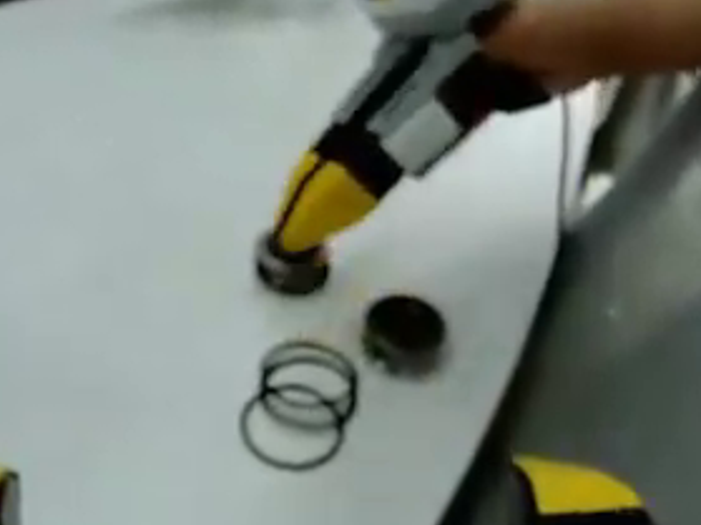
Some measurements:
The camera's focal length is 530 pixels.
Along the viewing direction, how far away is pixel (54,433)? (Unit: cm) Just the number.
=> 19.9
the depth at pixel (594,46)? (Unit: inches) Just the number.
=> 9.6
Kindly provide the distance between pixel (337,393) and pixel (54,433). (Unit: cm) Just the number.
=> 13.0
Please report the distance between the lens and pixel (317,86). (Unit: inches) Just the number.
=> 22.1
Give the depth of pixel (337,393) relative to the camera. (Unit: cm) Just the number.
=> 24.6
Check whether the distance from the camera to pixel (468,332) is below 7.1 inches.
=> No
